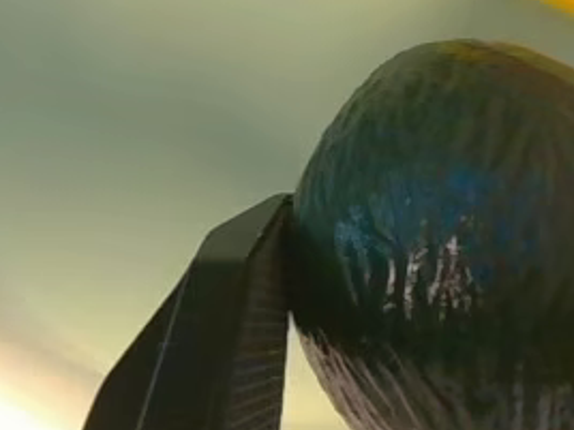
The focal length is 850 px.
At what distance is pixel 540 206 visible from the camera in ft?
0.305

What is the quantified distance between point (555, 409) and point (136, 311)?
4.48 inches

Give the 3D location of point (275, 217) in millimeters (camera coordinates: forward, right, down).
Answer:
(116, -1, 0)

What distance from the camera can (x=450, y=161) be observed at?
9.6cm

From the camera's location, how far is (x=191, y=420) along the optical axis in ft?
0.276

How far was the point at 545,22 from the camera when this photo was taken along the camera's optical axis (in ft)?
0.593

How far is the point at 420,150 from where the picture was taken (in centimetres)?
9.8

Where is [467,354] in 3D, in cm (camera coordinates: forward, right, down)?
(9.6, 2.1, 1.6)

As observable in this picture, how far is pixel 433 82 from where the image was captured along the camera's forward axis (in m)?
0.103

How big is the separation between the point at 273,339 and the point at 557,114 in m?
0.045

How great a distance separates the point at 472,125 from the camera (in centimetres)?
9.7

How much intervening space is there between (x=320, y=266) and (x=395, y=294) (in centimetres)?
1.2

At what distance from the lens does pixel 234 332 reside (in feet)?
0.308

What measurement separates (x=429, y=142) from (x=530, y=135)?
0.039 ft

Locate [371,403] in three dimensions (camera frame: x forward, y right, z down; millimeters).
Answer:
(108, 11, 24)

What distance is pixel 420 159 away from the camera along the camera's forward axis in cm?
9.7

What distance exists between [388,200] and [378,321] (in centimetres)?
1.5
